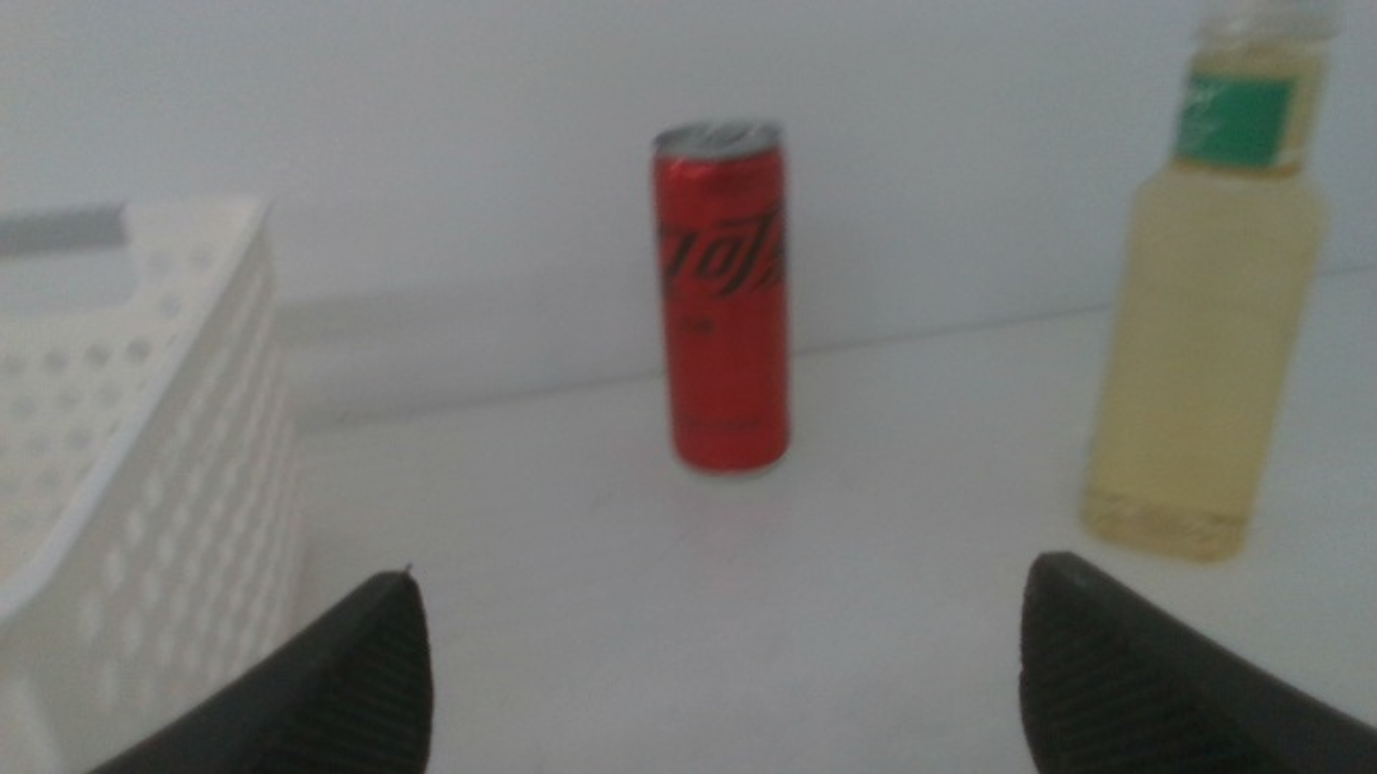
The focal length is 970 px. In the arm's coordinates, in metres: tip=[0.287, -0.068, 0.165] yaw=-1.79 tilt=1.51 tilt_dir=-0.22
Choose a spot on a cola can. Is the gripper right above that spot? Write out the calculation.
Cola can: pixel (726, 297)
Spot straight below the gripper: below the picture
Gap right in the picture ≈ 0.010 m
Gap up in the picture ≈ 0.274 m
Picture right, in the arm's axes = (cos(yaw), sin(yaw)) = (cos(-1.79), sin(-1.79)) = (-0.217, -0.976)
Picture up, in the arm's axes = (-sin(yaw), cos(yaw)) = (0.976, -0.217)
Move = gap right × picture right + gap up × picture up = 0.010 × (-0.217, -0.976) + 0.274 × (0.976, -0.217) = (0.265, -0.069) m
Goal = tip + move = (0.287, -0.068) + (0.265, -0.069) = (0.552, -0.137) m
Length of the move = √(0.265² + (-0.069)²) = 0.274 m
Lined up (within 0.02 m)? 0.274 ≥ 0.02, so no
